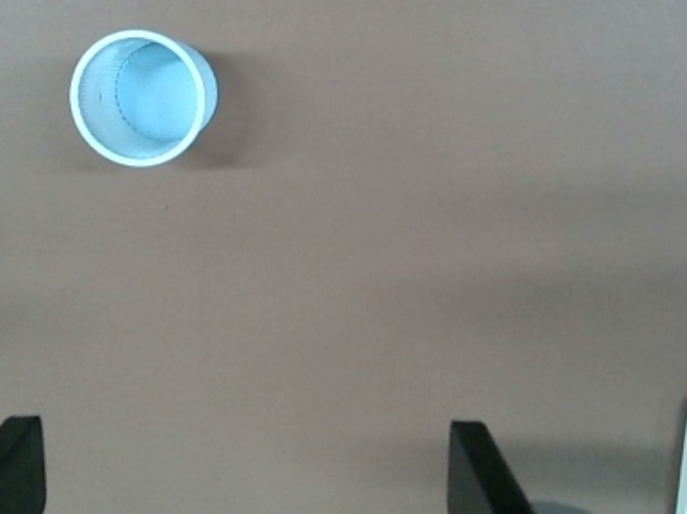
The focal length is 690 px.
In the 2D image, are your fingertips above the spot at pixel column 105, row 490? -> yes
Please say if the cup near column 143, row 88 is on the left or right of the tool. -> left
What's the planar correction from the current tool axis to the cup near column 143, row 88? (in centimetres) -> left: 10.9 centimetres / up: 9.4 centimetres
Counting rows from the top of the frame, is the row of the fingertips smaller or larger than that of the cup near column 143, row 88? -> larger
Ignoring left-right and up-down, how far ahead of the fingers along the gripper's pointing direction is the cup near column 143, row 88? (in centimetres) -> 39.6 centimetres
